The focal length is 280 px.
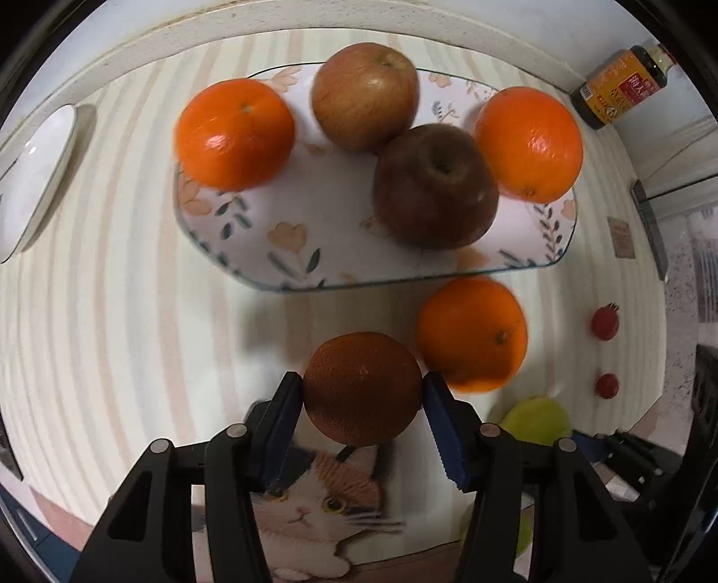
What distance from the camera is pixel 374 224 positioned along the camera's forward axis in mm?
150

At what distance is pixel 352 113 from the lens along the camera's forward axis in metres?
0.108

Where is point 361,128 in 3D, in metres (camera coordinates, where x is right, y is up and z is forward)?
(0.000, 0.086, 0.114)

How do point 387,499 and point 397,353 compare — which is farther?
point 387,499

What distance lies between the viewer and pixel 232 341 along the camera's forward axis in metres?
0.141

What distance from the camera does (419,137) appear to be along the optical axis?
10.3 centimetres

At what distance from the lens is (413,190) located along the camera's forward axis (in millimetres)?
106

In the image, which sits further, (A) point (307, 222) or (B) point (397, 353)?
(A) point (307, 222)

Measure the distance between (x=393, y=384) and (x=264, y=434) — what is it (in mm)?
49

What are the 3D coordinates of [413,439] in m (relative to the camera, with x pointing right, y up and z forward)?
(0.032, -0.083, 0.154)

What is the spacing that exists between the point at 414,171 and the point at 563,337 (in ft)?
0.596

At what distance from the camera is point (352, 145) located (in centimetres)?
12.7

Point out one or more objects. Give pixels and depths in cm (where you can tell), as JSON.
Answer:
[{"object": "striped mat", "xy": [112, 314]}, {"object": "brown fruit", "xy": [361, 388], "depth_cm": 9.7}, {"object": "floral plate", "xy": [251, 251], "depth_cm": 12.8}]

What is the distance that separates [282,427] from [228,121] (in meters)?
0.123

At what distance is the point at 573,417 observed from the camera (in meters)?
0.179

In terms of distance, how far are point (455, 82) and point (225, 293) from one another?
8.75 inches

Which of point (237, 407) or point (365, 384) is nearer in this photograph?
point (365, 384)

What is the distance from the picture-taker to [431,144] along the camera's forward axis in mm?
100
